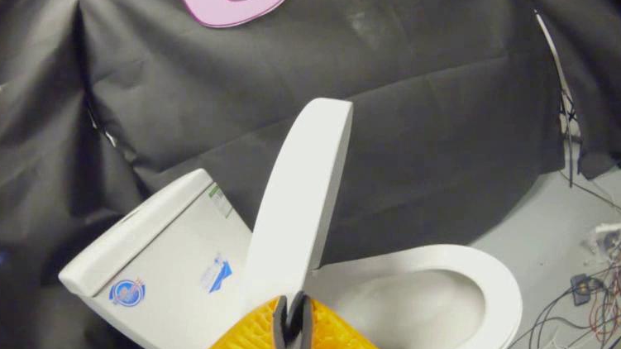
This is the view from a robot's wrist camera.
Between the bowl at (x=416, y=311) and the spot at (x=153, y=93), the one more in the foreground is the bowl at (x=416, y=311).
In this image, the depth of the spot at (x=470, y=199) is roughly 76.2 centimetres.
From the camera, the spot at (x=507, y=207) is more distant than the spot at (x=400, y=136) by 12.8 centimetres.
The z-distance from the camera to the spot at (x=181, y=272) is 33.5 centimetres.
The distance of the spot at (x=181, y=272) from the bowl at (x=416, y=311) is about 41.4 centimetres.
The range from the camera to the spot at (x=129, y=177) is 57.2 centimetres.
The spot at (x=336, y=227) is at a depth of 76.2 centimetres.
